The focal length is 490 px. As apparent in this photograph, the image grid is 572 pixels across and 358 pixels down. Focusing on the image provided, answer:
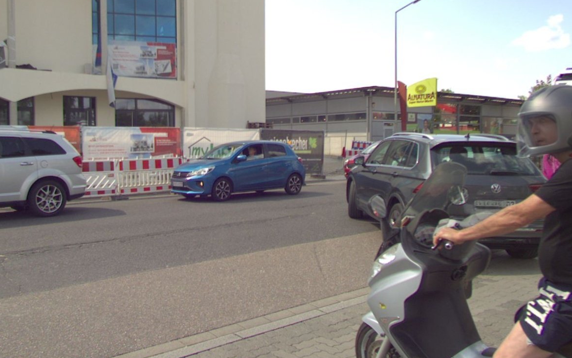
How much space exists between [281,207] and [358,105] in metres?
25.3

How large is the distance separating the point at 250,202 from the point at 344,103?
25.1 meters

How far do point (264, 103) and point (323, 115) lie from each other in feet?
32.1

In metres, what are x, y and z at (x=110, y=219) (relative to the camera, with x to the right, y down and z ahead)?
(-3.35, 0.77, 8.98)

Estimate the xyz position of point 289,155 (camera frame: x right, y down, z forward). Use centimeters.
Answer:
(7, -62, 1349)

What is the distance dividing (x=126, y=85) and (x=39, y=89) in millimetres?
4119

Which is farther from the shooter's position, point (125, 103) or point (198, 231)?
point (125, 103)

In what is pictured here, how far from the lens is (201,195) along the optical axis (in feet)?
37.6

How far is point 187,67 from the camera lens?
24.1m

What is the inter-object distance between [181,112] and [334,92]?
13796 millimetres

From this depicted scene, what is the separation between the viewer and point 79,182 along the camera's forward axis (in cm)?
942

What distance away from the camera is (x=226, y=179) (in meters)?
12.0

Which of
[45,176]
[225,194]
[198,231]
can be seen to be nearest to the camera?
[198,231]

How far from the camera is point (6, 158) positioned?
973 centimetres

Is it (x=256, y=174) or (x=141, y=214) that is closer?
(x=141, y=214)

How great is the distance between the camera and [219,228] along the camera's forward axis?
8.29 metres

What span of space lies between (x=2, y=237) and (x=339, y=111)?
3111 centimetres

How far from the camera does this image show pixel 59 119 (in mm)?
21526

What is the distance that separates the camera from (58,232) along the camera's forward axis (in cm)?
751

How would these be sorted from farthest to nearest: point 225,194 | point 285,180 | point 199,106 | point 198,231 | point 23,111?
point 199,106
point 23,111
point 285,180
point 225,194
point 198,231

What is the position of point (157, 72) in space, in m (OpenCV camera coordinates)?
(-6.58, -5.33, 24.25)

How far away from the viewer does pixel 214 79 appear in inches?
1021

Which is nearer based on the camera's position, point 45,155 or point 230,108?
point 45,155
